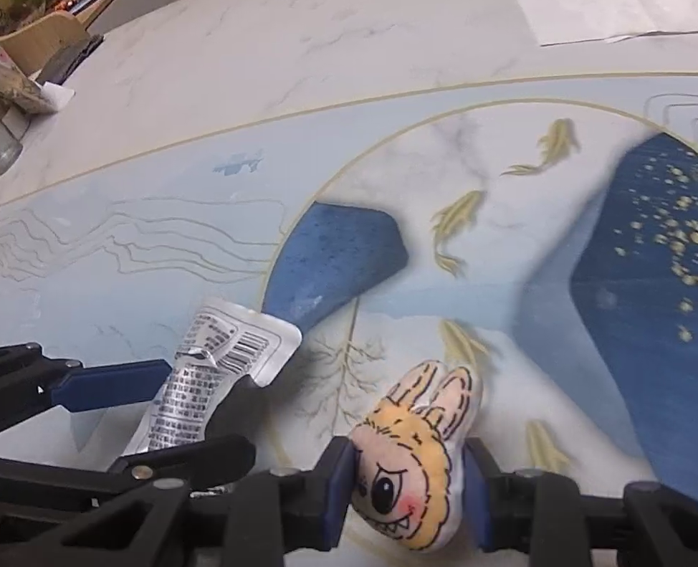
[request] Estimate, in the real 3D scene, the distance from the spot at pixel (416, 140) to the spot at pixel (577, 540).
[reply] roughly 25.7 cm
[request] Any idea how far the spot at pixel (357, 429) is from the spot at pixel (679, 284)?
[reply] roughly 15.3 cm
[request] From the camera, how far is the spot at pixel (368, 329)?
[reply] roughly 23.6 cm
[request] Depth-wise, how much farther is the spot at pixel (416, 140) than the spot at pixel (357, 429)?
[reply] roughly 15.3 cm
[request] From the spot at pixel (431, 348), how far is the spot at pixel (393, 216)?
[reply] roughly 7.8 cm
[request] Give me the depth of the spot at pixel (577, 540).
[reply] roughly 6.6 cm
